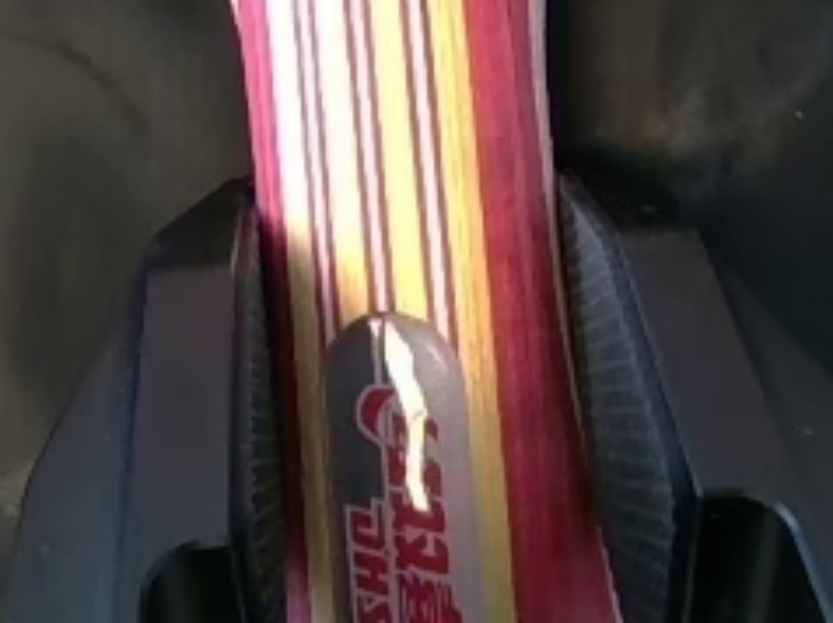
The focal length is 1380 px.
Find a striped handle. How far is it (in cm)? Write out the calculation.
Pixel: (446, 565)
Edge pixels: (261, 203), (547, 181)
Span in the image = sqrt((547 - 261)**2 + (203 - 181)**2) = 287 px
Actual span ~ 2.5 cm
Depth = focal length * actual span / span in the image = 1380 * 2.5 / 287 = 12.0 cm
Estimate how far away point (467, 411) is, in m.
0.116
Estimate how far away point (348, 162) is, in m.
0.117
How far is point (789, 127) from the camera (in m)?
0.130
